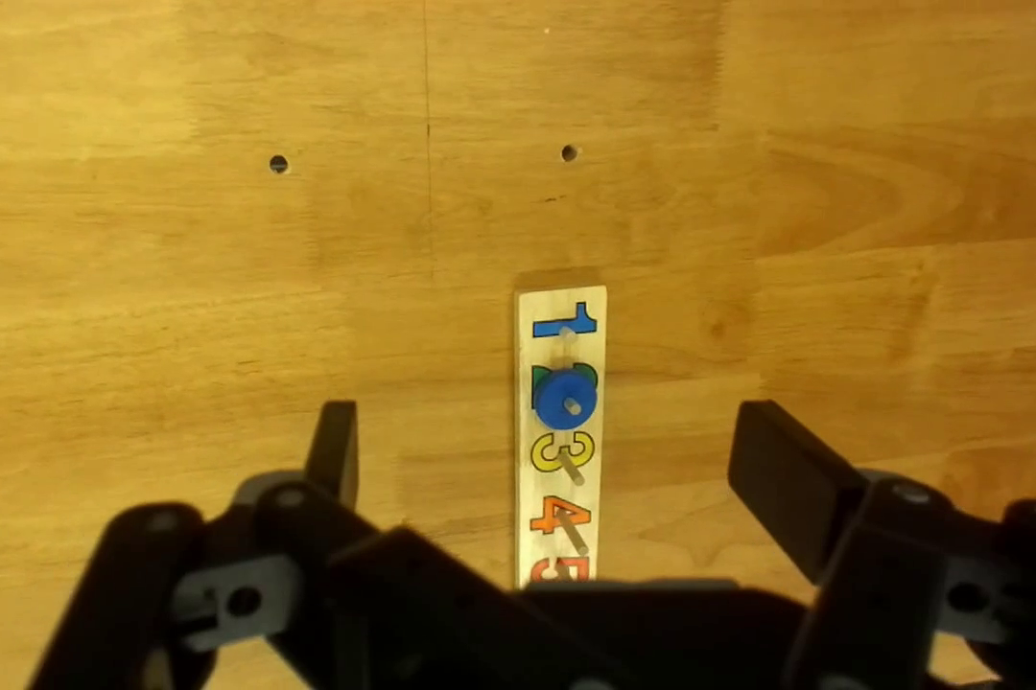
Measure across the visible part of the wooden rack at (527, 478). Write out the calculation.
True span ≈ 5.7 cm
Opposite edges: (515, 436), (602, 436)
Span in the image = 602 − 515 = 87 px
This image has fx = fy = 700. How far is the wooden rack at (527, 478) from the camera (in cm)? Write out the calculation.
Depth = focal length × true span ÷ span in the image = 700 × 5.7 ÷ 87 = 45.9 cm
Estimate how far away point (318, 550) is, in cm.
9.9
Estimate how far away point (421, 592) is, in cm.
8.5
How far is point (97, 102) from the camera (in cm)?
35.5
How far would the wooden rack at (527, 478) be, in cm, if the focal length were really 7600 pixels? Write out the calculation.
Depth = focal length × true span ÷ span in the image = 7600 × 5.7 ÷ 87 = 497.9 cm
